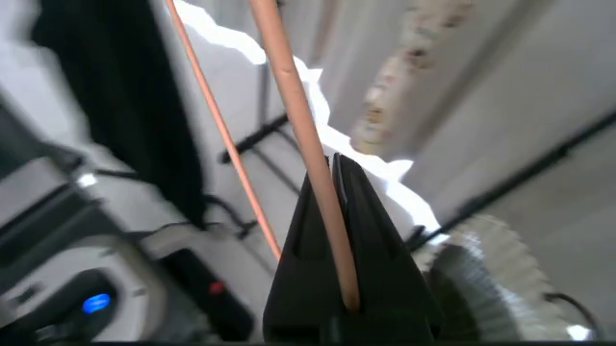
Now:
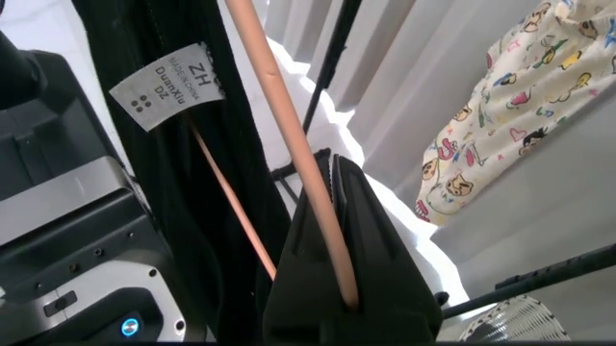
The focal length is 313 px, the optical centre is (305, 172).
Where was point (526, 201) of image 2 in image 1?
[480, 127]
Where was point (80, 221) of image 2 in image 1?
[28, 220]
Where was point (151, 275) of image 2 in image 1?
[109, 254]
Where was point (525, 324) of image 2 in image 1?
[485, 239]
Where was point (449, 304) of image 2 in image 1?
[423, 234]
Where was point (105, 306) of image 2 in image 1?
[69, 289]
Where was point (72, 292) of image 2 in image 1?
[36, 283]
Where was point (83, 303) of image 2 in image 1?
[46, 290]
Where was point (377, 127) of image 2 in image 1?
[336, 79]
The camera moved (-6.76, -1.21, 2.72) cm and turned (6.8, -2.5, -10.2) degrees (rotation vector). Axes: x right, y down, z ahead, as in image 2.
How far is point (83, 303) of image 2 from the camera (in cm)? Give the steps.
In image 1: (46, 290)
Lens distortion: small
With the camera's turn undone = (46, 290) rotated by (-6.8, 2.5, 10.2) degrees = (38, 281)
Disparity in x = 38 - 83 = -45 px
Pixels from centre = 38 - 305 = -267 px
Depth = (focal length · move right - pixels from centre · move ahead) / disparity = (313 · (-6.76) - (-267) · 2.72) / (-45) = (-2115.88 - (-726.24)) / (-45) = -1389.64 / (-45) = 30.9 cm
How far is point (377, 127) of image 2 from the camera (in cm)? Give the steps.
In image 1: (336, 79)
Lens distortion: small
With the camera's turn undone = (336, 79) rotated by (-6.8, 2.5, 10.2) degrees = (361, 126)
Disparity in x = 361 - 377 = -16 px
Pixels from centre = 361 - 305 = 56 px
Depth = (focal length · move right - pixels from centre · move ahead) / disparity = (313 · (-6.76) - 56 · 2.72) / (-16) = (-2115.88 - 152.32) / (-16) = -2268.2 / (-16) = 141.8 cm
